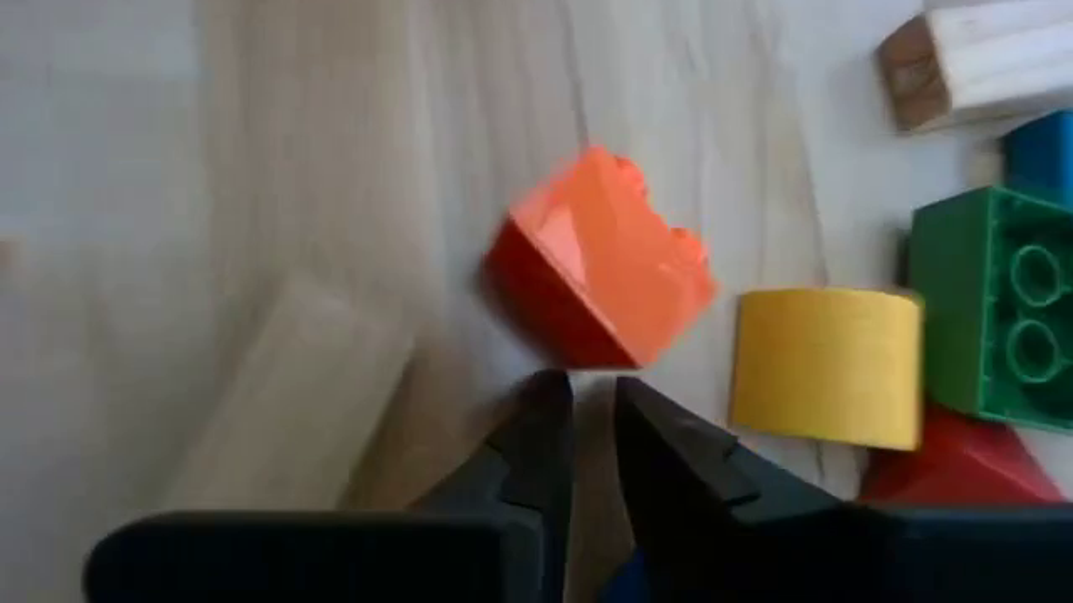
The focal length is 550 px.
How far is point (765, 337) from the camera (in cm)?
11.3
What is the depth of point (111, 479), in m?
0.095
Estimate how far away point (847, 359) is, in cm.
10.3
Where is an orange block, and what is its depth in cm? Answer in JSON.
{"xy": [601, 275], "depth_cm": 8.4}
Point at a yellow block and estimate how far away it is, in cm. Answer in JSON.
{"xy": [827, 365], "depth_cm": 10.3}
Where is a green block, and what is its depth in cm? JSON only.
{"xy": [998, 302], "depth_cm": 11.4}
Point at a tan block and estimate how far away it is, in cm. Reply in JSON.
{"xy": [285, 417], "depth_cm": 10.2}
